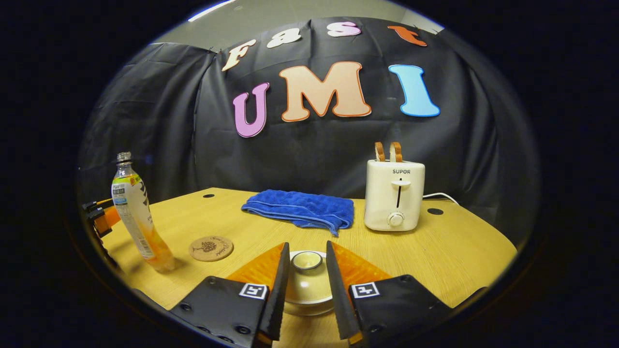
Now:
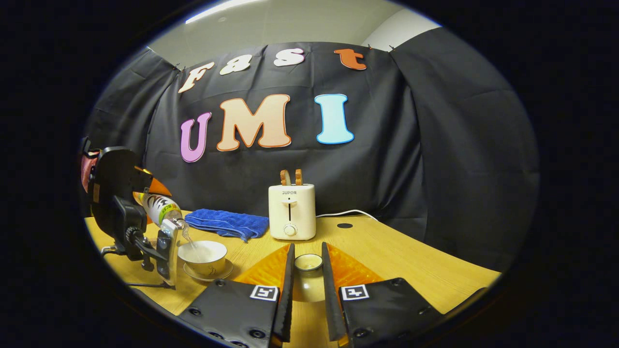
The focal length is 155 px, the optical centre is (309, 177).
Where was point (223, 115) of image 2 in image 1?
[285, 84]
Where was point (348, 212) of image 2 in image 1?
[434, 195]
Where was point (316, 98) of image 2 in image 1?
[390, 68]
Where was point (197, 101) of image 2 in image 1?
[247, 74]
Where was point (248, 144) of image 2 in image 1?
[321, 113]
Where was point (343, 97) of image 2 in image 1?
[418, 69]
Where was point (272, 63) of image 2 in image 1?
[327, 34]
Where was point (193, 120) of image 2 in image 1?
[247, 93]
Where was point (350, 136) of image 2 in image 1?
[436, 110]
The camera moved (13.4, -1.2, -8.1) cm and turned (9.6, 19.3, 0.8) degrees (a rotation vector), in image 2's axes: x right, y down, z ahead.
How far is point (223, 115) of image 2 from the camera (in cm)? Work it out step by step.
Match in image 1: (285, 84)
Lens distortion: too large to triangulate
Depth by eye ≈ 68.0 cm
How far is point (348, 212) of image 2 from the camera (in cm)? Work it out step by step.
Match in image 1: (434, 195)
Lens distortion: too large to triangulate
Depth by eye ≈ 66.6 cm
